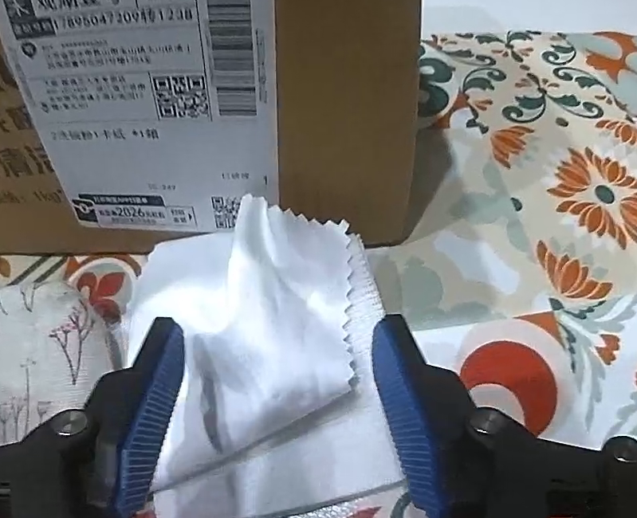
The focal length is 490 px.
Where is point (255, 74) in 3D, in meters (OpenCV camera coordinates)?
(-0.015, -0.045, 0.113)

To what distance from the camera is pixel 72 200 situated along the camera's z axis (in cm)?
15.1

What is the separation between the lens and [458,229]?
179 mm

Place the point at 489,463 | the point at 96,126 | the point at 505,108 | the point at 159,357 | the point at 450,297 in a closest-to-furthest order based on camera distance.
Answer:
the point at 489,463
the point at 159,357
the point at 96,126
the point at 450,297
the point at 505,108

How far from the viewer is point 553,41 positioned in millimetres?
255

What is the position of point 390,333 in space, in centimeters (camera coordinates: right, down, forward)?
(1.6, 1.7, 10.9)

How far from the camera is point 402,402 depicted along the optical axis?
9.7cm

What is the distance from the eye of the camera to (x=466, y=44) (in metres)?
0.256

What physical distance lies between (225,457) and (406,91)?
108 mm

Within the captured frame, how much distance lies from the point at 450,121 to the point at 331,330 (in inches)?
5.03

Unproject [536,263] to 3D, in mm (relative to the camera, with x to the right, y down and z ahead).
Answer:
(79, 3, 166)

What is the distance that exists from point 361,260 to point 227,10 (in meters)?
0.081

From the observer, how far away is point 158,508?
12.1 cm

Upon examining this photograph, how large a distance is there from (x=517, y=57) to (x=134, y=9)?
0.734ft

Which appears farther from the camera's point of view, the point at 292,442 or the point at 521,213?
the point at 521,213

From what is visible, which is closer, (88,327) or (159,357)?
(159,357)

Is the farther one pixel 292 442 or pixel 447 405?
pixel 292 442

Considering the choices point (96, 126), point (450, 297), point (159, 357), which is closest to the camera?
point (159, 357)

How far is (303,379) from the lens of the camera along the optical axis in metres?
0.126

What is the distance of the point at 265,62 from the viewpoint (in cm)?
11.0

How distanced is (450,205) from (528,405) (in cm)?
8.3

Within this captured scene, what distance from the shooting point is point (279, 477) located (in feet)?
0.414
